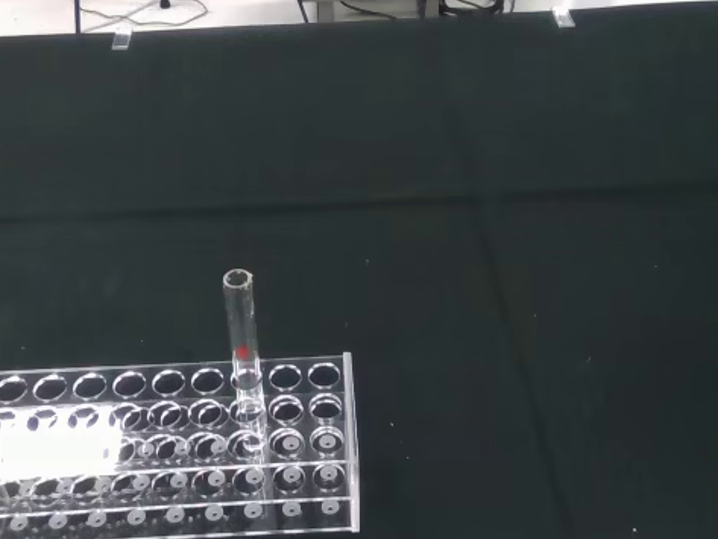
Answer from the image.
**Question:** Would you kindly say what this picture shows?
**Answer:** The picture shows a clear tube with a red mark standing in a transparent rack on a dark surface.

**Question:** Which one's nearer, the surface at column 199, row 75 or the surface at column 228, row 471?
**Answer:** surface at column 228, row 471

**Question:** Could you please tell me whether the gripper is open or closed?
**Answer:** I'm afraid the gripper can't be seen in this photo, so I can't tell whether it is open or closed.

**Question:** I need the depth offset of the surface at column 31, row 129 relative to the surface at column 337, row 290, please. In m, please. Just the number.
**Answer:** 0.166

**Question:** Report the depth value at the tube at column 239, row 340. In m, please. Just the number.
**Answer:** 0.538

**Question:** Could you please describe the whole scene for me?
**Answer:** A transparent rack with rows of round holes sits at the lower left on a dark covering, with a bright reflection on its left side. One clear tube with a red mark stands upright in the rack, near its right end. Along the top edge, some cables lie on a pale surface beyond the dark covering, which has pieces of clear tape at its edge.

